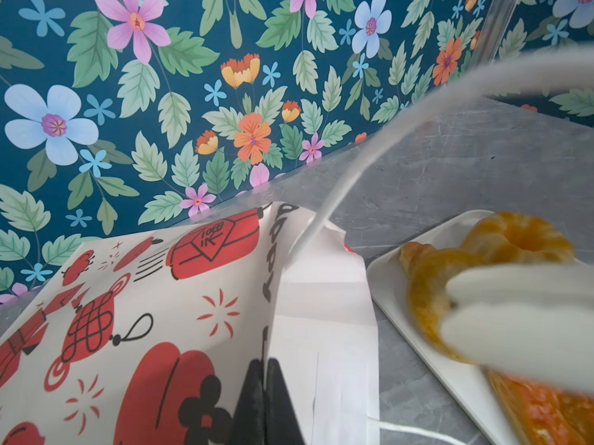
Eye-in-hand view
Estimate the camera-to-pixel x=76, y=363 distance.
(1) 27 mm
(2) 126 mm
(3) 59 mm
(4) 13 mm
(2)
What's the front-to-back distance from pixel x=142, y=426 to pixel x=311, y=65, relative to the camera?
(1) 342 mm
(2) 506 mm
(1)
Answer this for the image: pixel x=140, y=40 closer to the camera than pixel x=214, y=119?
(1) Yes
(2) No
(1)
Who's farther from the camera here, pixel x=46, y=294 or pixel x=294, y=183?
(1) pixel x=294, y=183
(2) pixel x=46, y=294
(1)
